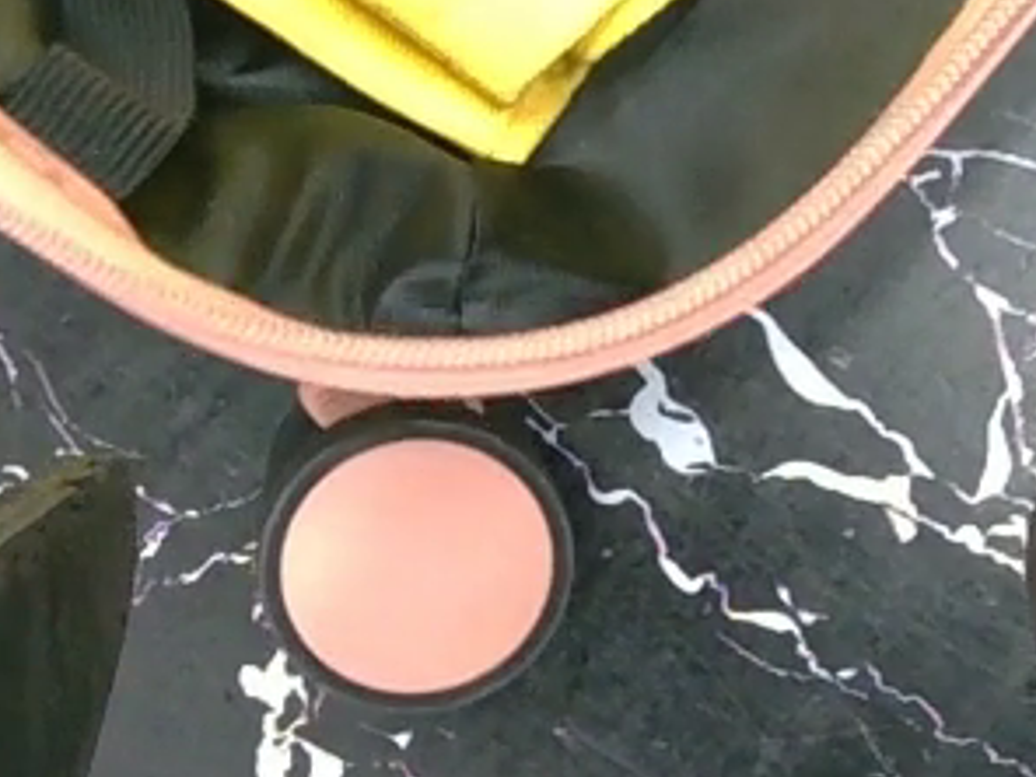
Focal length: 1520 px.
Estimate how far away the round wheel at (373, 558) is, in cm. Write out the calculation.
True size ≈ 5.3 cm
Edge pixels: (260, 558), (572, 558)
Size in the image = 572 − 260 = 312 px
Depth = focal length × true size / size in the image = 1520 × 5.3 / 312 = 25.8 cm
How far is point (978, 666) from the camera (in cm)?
30.3
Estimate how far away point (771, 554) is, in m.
0.305
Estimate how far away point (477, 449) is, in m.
0.256
